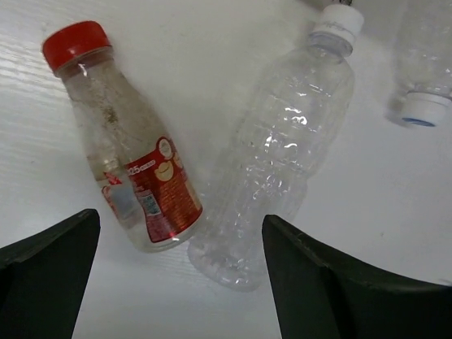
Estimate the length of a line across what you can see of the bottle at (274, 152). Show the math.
Real size ≈ 23.4 cm
Endpoints: (211, 278), (348, 6)
Size in the image = √((348 - 211)² + (278 - 6)²) = 305 px
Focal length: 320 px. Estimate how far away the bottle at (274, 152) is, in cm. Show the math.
Depth = focal length · real size / size in the image = 320 · 23.4 / 305 = 24.6 cm
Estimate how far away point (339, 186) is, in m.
0.299
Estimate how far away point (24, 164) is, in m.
0.225
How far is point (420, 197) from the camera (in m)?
0.329
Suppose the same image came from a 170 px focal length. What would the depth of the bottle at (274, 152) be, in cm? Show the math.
Depth = focal length · real size / size in the image = 170 · 23.4 / 305 = 13.0 cm
